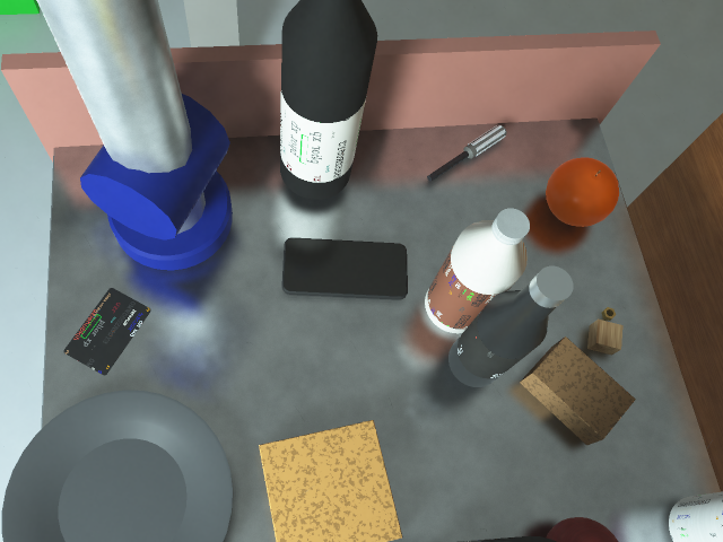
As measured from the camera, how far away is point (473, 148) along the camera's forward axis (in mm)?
839

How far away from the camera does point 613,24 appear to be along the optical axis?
7.424 feet

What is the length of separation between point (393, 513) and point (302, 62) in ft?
1.41

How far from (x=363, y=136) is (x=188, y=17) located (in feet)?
3.49

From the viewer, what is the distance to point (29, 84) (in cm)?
68.4

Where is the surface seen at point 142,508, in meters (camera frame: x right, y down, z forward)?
(-0.213, 0.232, 0.640)

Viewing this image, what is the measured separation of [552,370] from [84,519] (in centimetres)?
49.5

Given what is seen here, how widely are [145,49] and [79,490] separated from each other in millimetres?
425

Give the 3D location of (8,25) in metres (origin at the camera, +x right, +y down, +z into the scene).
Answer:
(-1.067, -0.743, 1.971)

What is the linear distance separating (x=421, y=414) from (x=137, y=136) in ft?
1.32

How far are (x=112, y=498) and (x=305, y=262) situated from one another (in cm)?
31.7

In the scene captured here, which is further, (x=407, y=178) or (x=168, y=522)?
(x=407, y=178)

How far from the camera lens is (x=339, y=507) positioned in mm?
636

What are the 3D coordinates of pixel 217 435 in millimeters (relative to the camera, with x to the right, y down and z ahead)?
(-149, 170, 680)

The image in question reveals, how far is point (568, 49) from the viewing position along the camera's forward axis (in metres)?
0.76

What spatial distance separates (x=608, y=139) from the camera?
2067mm

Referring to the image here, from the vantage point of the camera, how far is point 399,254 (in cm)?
77.8

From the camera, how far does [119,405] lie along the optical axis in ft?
2.18

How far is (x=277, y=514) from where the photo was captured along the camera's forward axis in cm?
62.6
